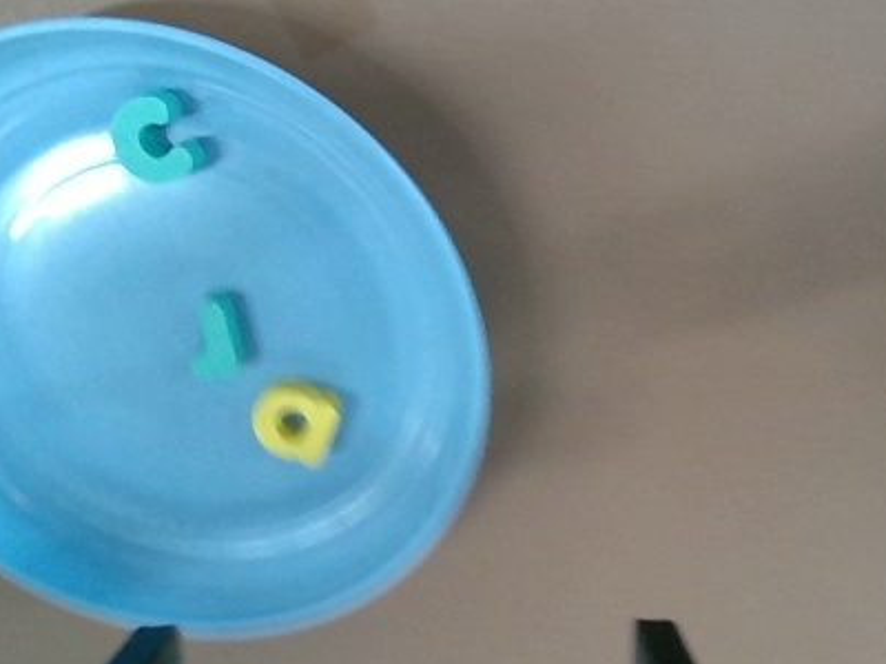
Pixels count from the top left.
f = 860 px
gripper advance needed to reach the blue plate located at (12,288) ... 10.7 centimeters
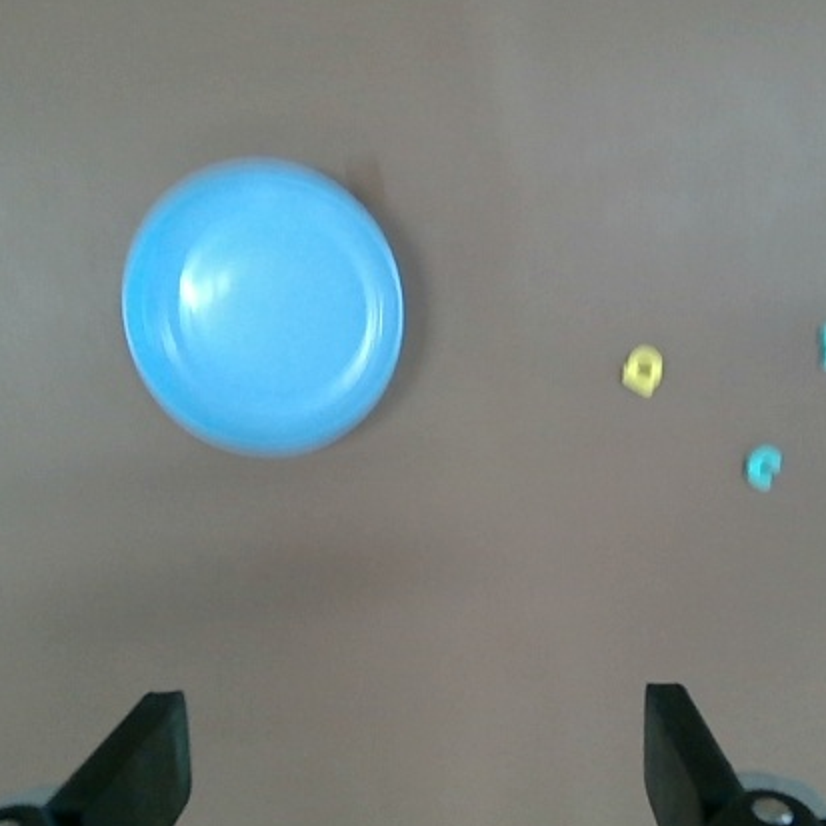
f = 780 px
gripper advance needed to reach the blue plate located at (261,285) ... 40.5 centimeters
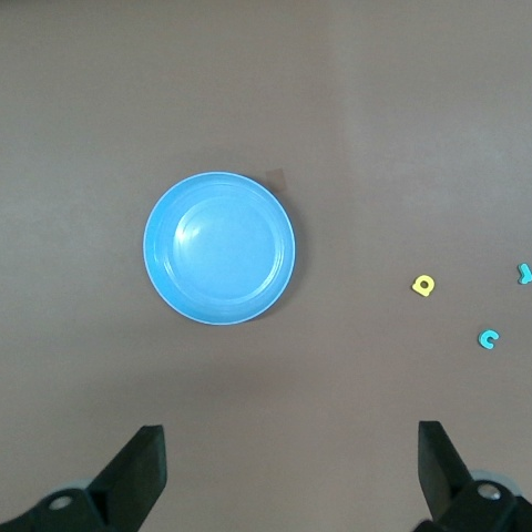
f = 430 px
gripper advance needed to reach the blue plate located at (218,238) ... 41.7 centimeters
